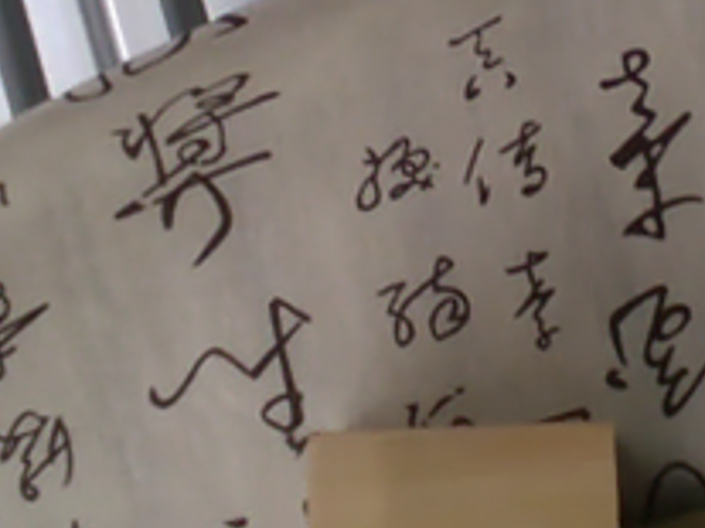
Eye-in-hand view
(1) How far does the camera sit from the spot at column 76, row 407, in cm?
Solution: It's about 36.9 cm away.
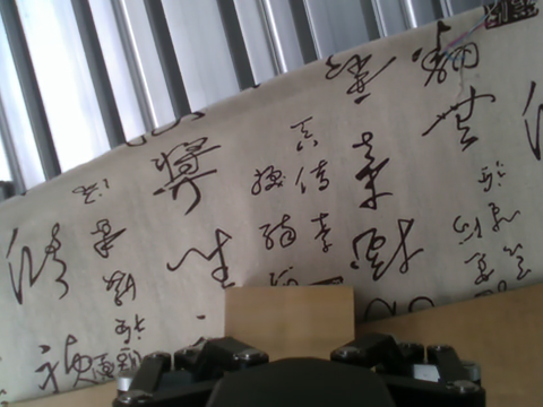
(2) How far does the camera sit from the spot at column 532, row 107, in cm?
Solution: It's about 28.8 cm away.
